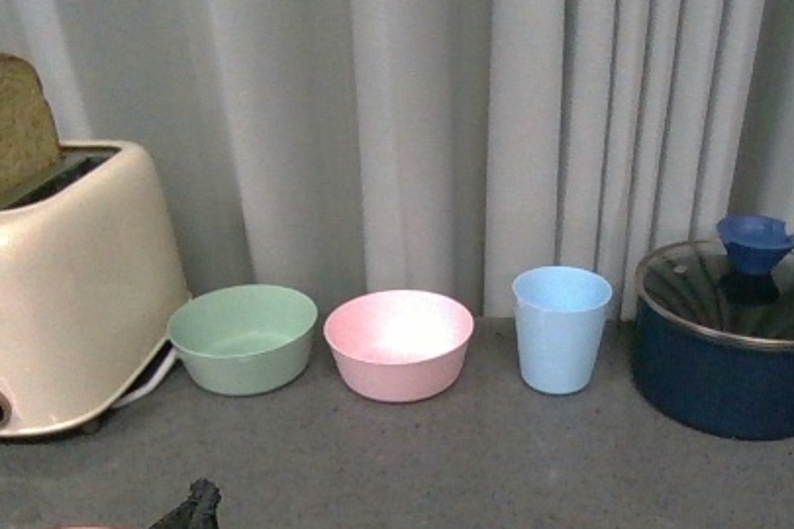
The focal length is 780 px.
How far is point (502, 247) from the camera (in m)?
0.691
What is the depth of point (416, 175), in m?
0.646
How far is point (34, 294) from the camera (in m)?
0.493
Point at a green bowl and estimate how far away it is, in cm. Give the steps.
Location: (242, 339)
Edge pixels: (171, 339), (310, 339)
Apparent size = 310 - 171 = 139 px
True size ~ 10.9 cm
Depth = focal length * true size / apparent size = 780 * 10.9 / 139 = 61.2 cm
